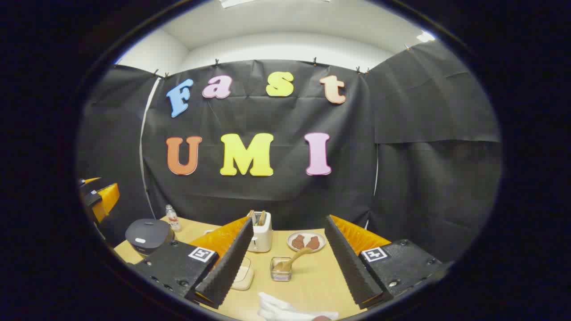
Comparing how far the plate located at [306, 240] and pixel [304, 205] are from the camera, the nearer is the plate located at [306, 240].
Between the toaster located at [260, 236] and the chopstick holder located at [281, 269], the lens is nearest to the chopstick holder.
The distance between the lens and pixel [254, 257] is 50.5 centimetres.
